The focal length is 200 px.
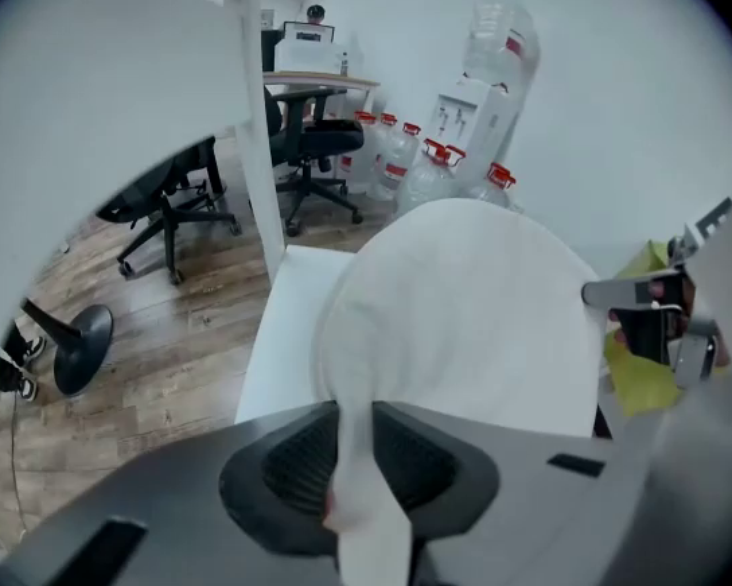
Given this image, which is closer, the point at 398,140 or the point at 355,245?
the point at 355,245

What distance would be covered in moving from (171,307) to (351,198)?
4.174 feet

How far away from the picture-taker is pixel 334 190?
141.3cm

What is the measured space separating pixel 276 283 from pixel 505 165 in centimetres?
128.2

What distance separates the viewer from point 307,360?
0.703 ft

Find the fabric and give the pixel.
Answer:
(475, 317)

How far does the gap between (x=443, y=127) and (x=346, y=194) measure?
0.794 metres

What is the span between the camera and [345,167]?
1.331 metres

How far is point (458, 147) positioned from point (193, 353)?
1445mm

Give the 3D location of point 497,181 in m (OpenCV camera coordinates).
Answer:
(0.607, -0.514, 0.792)

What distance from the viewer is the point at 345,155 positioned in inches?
49.71

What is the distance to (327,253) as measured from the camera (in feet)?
1.058

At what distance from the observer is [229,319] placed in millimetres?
686

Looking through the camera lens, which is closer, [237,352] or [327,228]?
[237,352]

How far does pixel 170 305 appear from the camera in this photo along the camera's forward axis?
0.652 metres

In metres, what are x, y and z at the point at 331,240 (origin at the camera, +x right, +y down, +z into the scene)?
(-0.182, -0.282, 1.063)

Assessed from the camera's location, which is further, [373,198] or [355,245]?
[373,198]

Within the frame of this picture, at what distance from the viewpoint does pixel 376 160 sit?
4.602 ft
